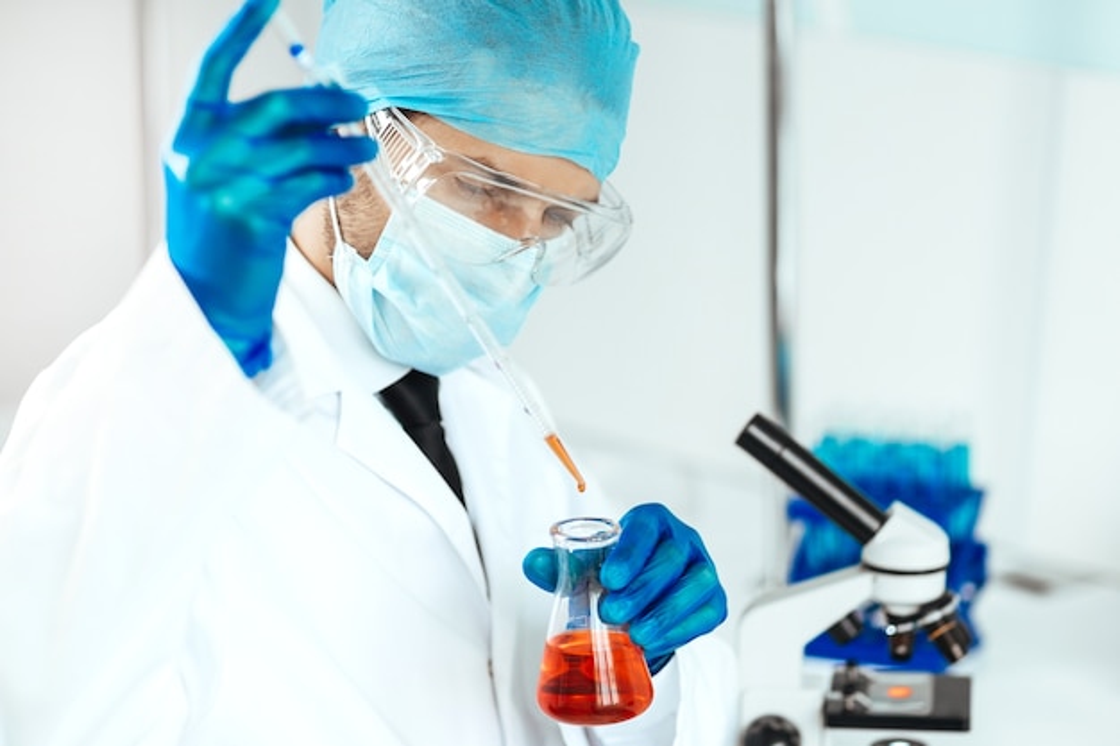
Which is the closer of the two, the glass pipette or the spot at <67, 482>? the spot at <67, 482>
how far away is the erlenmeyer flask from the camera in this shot 1.27 m
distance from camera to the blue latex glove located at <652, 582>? 1.29 m
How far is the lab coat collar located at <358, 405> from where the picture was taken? 1.36 m
